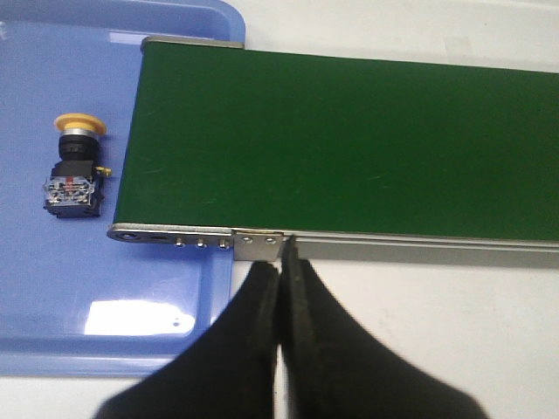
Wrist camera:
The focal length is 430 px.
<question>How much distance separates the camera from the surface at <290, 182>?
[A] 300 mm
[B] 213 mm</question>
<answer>A</answer>
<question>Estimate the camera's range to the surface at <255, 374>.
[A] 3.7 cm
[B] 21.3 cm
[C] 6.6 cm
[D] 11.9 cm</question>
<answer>C</answer>
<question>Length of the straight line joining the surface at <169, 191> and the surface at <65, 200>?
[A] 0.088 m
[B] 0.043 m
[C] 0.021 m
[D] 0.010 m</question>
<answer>A</answer>
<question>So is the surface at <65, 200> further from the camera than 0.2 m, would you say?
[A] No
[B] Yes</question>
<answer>B</answer>
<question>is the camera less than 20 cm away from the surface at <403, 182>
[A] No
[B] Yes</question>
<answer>A</answer>
